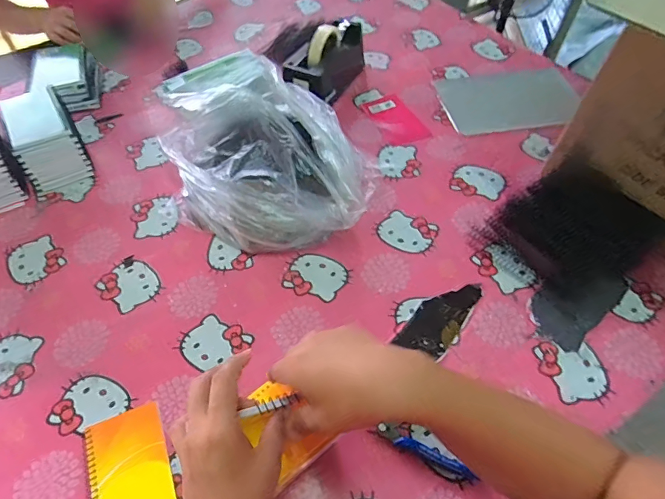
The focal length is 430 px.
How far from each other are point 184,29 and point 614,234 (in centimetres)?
103.8

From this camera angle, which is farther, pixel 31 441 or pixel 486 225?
pixel 486 225

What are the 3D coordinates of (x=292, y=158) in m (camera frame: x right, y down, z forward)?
(-0.051, -0.113, 0.537)

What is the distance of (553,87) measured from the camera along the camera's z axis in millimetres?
931

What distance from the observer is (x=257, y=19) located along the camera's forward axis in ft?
3.412

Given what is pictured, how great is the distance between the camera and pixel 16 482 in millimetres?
436

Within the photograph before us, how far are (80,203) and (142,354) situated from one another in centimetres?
30.3

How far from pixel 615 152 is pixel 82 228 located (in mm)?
773

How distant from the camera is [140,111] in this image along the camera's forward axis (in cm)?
80.9

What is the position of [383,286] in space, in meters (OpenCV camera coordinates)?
(0.068, 0.051, 0.596)

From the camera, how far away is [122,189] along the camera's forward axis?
689mm

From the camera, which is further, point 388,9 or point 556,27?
point 556,27

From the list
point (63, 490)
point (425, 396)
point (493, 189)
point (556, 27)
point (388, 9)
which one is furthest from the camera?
point (556, 27)

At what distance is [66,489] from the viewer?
435mm

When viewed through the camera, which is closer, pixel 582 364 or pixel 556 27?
pixel 582 364

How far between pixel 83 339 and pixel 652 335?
0.722m

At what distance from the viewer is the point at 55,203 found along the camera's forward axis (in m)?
0.668

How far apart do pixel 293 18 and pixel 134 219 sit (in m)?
0.647

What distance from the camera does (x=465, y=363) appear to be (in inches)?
21.09

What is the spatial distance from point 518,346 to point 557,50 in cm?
239.0

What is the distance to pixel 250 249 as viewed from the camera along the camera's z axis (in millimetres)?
610

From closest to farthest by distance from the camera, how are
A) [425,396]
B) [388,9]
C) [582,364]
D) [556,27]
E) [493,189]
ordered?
[425,396], [582,364], [493,189], [388,9], [556,27]

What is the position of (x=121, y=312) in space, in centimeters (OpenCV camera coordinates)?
(-28.3, 8.5, 55.8)
